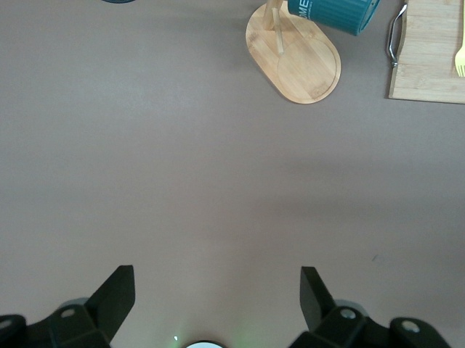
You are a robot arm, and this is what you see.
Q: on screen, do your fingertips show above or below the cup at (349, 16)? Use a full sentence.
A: In the image, the fingertips are below the cup at (349, 16).
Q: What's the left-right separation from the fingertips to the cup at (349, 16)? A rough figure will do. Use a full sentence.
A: With respect to the gripper tips, the lateral displacement of the cup at (349, 16) is 15cm to the right.
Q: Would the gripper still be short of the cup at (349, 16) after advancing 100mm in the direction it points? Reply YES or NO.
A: YES
